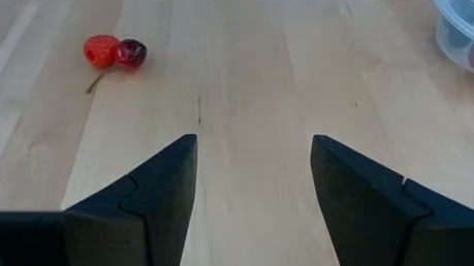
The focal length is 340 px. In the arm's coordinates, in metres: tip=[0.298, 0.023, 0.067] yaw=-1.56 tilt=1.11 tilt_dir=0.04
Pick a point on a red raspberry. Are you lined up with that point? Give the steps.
Red raspberry: at (100, 46)
Spot straight below the gripper: (255, 236)
Offset right in the picture ~ -0.104 m
Offset up in the picture ~ 0.126 m
Picture right, in the arm's axes = (cos(yaw), sin(yaw)) = (cos(-1.56), sin(-1.56)) = (0.011, -1.000)
Picture up, in the arm's axes = (-sin(yaw), cos(yaw)) = (1.000, 0.011)
Move = offset right * picture right + offset up * picture up = -0.104 * (0.011, -1.000) + 0.126 * (1.000, 0.011) = (0.125, 0.105) m
New position = tip + move = (0.298, 0.023) + (0.125, 0.105) = (0.423, 0.128) m
Length of the move = sqrt(0.125**2 + 0.105**2) = 0.163 m
Lined up (within 0.02 m)? 0.163 >= 0.02, so no
